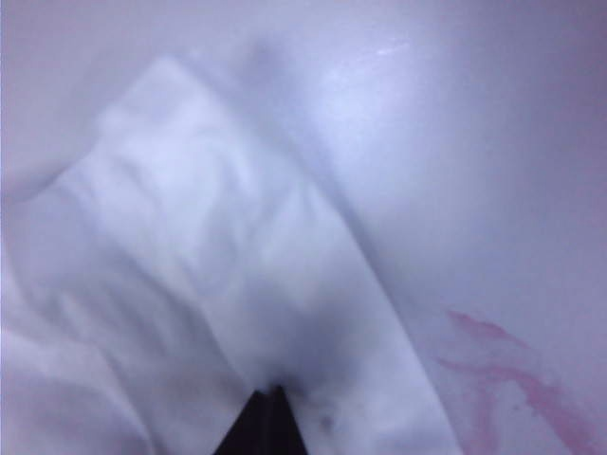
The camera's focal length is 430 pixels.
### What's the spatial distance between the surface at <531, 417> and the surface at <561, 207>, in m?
Approximately 0.049 m.

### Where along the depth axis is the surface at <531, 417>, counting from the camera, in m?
Approximately 0.101 m.

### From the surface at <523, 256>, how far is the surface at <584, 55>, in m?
Approximately 0.044 m.

